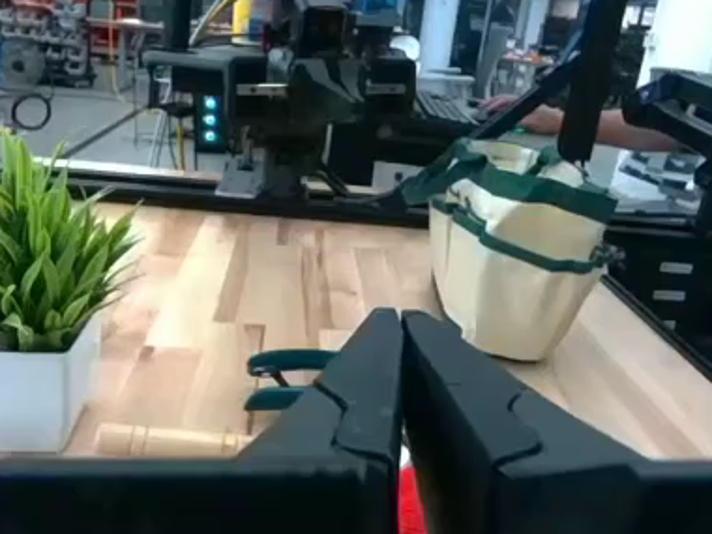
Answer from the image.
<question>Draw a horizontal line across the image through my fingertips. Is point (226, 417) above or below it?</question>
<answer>below</answer>
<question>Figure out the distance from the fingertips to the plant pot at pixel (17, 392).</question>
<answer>~271 mm</answer>
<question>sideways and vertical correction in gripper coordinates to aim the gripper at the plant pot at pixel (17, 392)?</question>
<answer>left by 177 mm, then down by 127 mm</answer>
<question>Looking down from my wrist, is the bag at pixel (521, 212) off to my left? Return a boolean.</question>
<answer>false</answer>
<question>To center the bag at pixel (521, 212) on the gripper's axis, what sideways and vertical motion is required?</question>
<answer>right by 118 mm, then down by 87 mm</answer>
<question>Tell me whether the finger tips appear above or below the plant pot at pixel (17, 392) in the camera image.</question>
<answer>above</answer>
